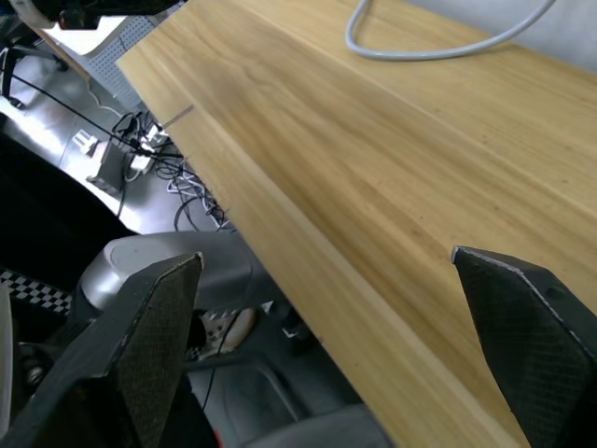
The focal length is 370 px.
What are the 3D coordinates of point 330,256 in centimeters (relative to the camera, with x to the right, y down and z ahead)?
(2.2, 2.6, 27.1)

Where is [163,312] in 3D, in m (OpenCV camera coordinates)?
(-0.030, 0.019, 0.077)

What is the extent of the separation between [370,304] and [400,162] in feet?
0.374

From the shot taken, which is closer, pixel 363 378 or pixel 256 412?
pixel 363 378

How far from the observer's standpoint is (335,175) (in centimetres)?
29.9

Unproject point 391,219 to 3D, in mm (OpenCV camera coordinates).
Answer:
(67, -2, 270)

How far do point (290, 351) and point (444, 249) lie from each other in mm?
710

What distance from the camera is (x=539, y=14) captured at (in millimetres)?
281

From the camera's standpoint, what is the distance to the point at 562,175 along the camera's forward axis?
0.246 meters

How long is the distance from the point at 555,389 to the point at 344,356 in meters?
0.185

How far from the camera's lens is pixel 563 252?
0.227m

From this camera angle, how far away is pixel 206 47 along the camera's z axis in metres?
0.432

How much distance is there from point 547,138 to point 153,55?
450 mm

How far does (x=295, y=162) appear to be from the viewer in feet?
1.037

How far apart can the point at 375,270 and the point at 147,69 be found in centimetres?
38.9

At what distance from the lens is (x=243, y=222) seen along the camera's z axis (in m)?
0.305

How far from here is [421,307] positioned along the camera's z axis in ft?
0.791

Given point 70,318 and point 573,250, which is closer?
point 573,250

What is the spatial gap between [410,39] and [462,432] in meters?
0.317

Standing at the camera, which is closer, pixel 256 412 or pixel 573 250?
pixel 573 250

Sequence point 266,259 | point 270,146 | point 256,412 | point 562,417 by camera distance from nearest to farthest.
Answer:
point 562,417 → point 266,259 → point 270,146 → point 256,412

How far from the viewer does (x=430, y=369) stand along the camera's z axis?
22.7 cm

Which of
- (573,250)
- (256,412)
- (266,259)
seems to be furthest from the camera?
(256,412)
